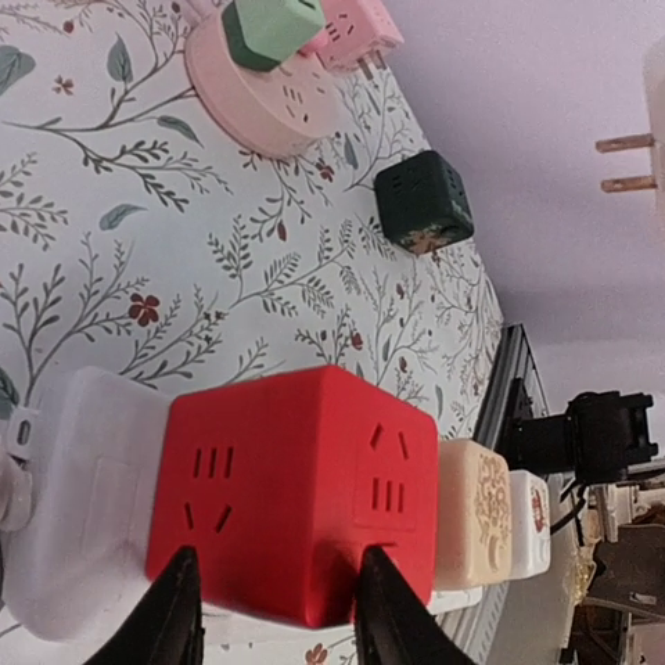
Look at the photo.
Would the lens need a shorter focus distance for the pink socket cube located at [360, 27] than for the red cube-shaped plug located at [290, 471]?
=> no
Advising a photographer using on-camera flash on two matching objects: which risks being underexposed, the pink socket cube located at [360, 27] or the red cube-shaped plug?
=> the pink socket cube
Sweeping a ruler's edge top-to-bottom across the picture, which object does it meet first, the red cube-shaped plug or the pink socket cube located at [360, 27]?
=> the pink socket cube
